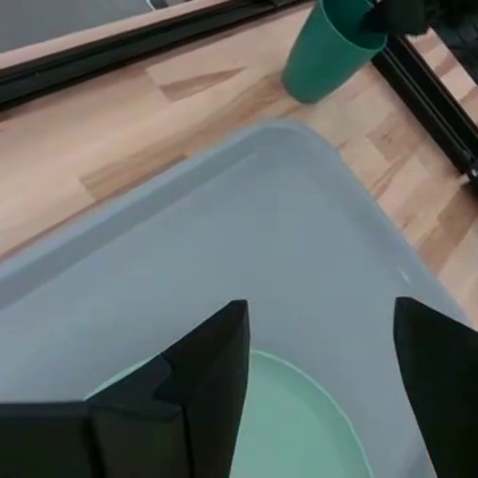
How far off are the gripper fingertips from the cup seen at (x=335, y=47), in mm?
around 367 mm
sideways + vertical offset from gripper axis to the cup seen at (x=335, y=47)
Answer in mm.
right 40 mm, then up 92 mm
